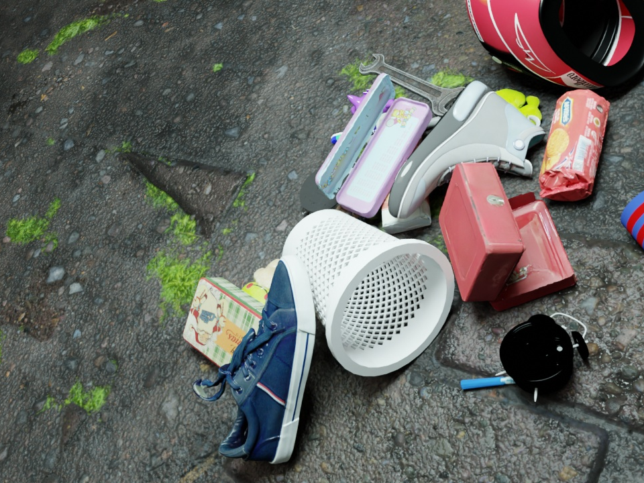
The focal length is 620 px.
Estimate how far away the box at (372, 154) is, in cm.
96.6
